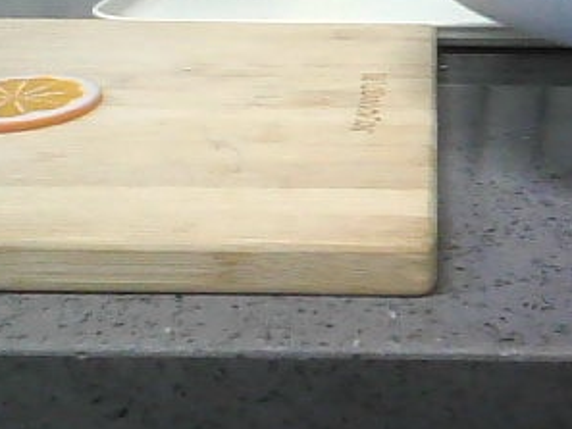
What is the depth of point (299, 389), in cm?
24.7
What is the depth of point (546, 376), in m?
0.24
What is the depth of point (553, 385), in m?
0.24
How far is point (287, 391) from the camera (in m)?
0.25
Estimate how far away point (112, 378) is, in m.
0.25
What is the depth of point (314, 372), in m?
0.24
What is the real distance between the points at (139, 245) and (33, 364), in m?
0.04
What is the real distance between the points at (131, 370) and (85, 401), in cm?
1.7
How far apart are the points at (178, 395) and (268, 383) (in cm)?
2.4
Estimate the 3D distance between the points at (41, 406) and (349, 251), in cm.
9.1
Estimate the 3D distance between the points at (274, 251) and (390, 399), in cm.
5.2
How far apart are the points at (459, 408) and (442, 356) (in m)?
0.02
